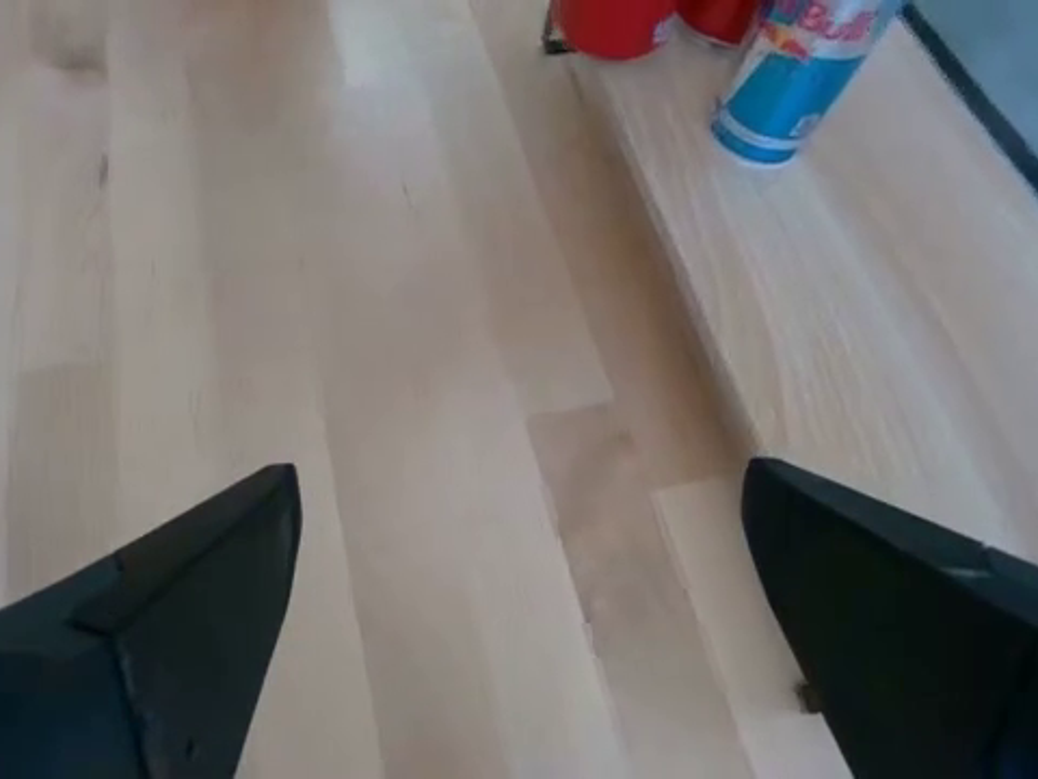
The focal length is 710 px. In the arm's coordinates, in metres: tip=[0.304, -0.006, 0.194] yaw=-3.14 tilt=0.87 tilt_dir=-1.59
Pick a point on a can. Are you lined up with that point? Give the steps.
Can: at (816, 35)
Where the gripper would land, going straight down: (466, 683)
Offset right in the image ~ 0.144 m
Offset up in the image ~ 0.240 m
Image right, in the arm's axes = (cos(yaw), sin(yaw)) = (cos(-3.14), sin(-3.14)) = (-1.000, -0.002)
Image up, in the arm's axes = (-sin(yaw), cos(yaw)) = (0.002, -1.000)
Move = offset right * image right + offset up * image up = 0.144 * (-1.000, -0.002) + 0.240 * (0.002, -1.000) = (-0.144, -0.240) m
New position = tip + move = (0.304, -0.006) + (-0.144, -0.240) = (0.160, -0.246) m
Distance to move = sqrt((-0.144)**2 + (-0.240)**2) = 0.280 m
Lined up (within 0.02 m)? 0.280 >= 0.02, so no
